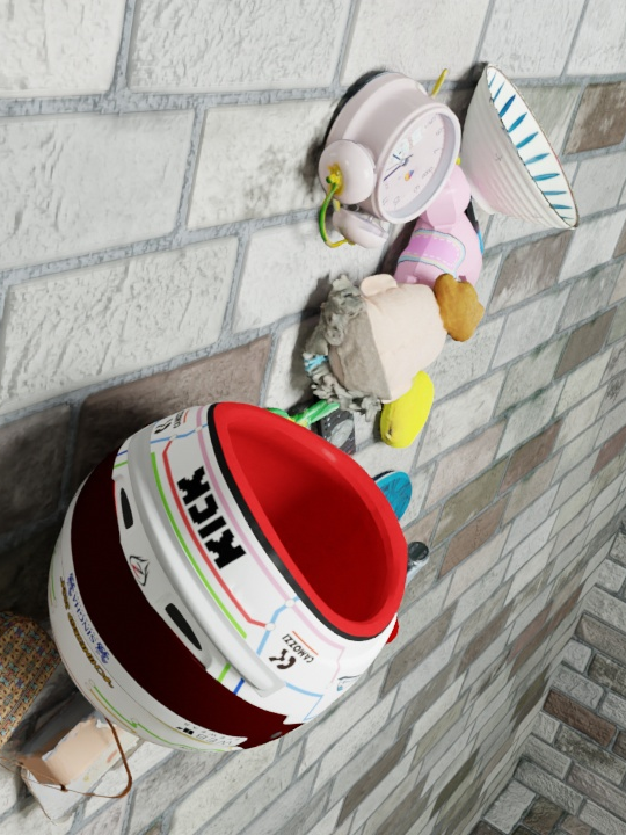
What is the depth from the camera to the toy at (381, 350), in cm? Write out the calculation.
Edges: (308, 337), (470, 337)
Physical span across the view ≈ 14.7 cm
Span in pixels = 470 − 308 = 162 px
Focal length ≈ 1060 px
Distance from the camera = focal length × physical span / span in pixels = 1060 × 14.7 / 162 = 96.2 cm
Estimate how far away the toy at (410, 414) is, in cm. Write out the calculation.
Edges: (428, 373), (382, 442)
Physical span across the view ≈ 9.2 cm
Span in pixels = √((428 − 382)² + (442 − 373)²) = 83 px
Distance from the camera = focal length × physical span / span in pixels = 1060 × 9.2 / 83 = 117.5 cm
